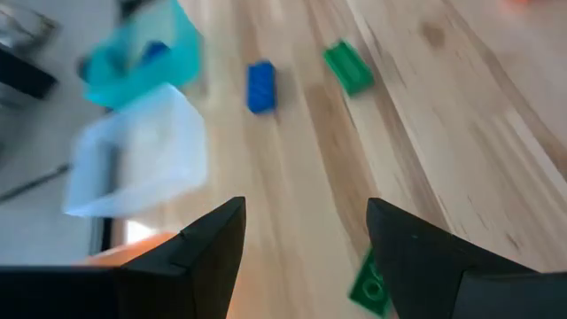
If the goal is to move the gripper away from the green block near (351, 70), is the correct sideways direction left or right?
left
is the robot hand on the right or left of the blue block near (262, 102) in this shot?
right
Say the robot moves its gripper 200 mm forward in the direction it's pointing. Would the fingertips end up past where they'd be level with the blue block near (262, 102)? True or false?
false
